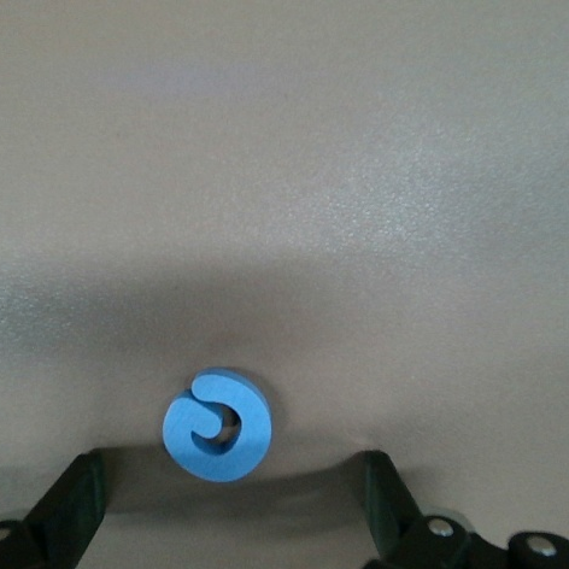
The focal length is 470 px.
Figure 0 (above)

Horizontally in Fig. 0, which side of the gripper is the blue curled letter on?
left
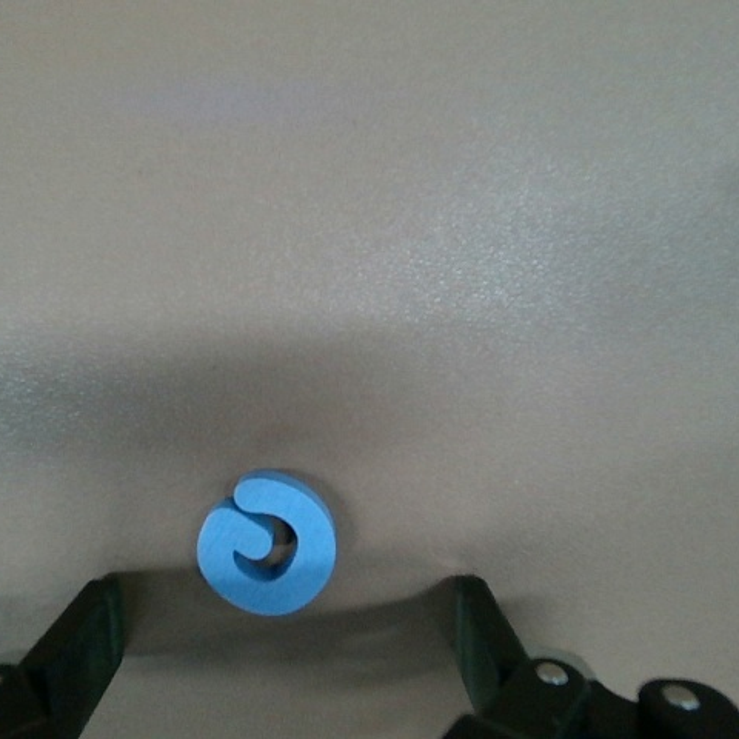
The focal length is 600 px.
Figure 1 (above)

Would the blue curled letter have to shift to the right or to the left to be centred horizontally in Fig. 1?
right
